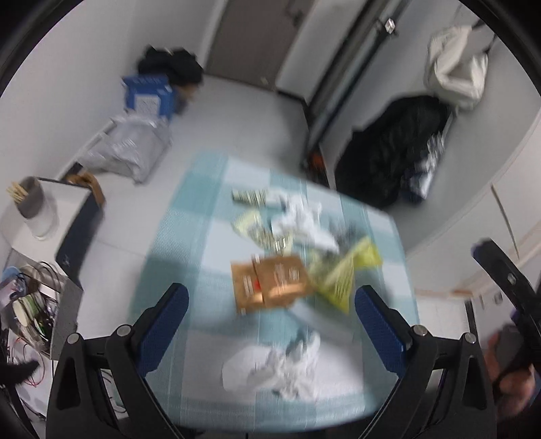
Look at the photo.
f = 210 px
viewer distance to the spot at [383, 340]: 2.7 inches.
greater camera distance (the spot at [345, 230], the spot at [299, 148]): The spot at [299, 148].
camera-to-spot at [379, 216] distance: 15.3 inches.
